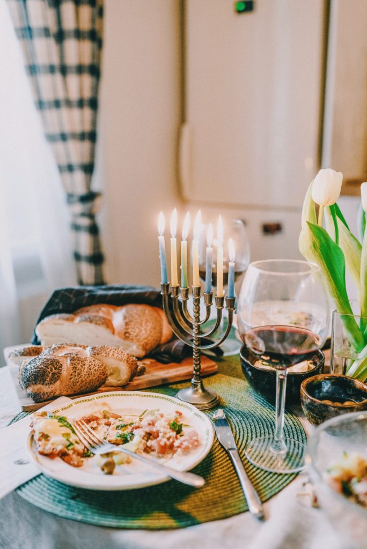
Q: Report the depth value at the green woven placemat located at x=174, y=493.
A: Its depth is about 85.8 centimetres.
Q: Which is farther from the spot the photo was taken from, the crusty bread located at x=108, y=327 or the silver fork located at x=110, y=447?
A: The farther one is the crusty bread.
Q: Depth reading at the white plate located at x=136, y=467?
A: It's roughly 87.7 centimetres from the lens.
